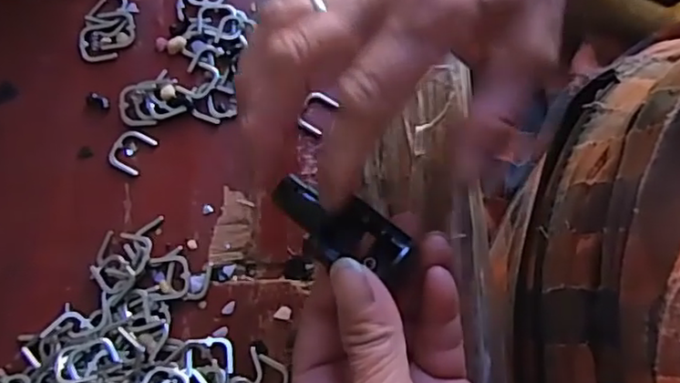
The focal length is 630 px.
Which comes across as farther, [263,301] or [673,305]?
[263,301]

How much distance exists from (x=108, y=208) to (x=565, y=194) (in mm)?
212

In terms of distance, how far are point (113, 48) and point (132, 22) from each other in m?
0.02

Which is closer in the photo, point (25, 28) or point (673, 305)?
point (673, 305)

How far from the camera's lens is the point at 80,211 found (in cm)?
27.7

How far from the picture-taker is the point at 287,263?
10.76 inches

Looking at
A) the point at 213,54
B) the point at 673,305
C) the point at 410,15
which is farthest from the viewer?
the point at 213,54

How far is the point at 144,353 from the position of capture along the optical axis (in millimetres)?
255

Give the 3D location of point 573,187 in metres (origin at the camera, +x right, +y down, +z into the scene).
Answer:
(0.110, -0.002, 0.297)

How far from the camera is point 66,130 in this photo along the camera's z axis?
0.29 m

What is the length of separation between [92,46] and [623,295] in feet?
0.85

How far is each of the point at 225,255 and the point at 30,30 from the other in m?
0.15

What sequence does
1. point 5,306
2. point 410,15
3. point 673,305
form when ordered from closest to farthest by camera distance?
1. point 673,305
2. point 410,15
3. point 5,306

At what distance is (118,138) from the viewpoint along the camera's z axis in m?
0.29

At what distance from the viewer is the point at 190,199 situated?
0.28 meters

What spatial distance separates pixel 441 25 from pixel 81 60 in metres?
0.19

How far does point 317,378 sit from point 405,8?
0.401 feet

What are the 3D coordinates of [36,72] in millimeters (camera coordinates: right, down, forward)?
(-142, -56, 296)

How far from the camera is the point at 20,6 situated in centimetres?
30.6

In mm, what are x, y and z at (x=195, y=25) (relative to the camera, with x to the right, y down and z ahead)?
(-69, -80, 303)

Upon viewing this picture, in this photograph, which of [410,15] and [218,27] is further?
[218,27]

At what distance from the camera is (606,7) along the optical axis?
42.5 cm

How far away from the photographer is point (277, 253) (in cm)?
27.5
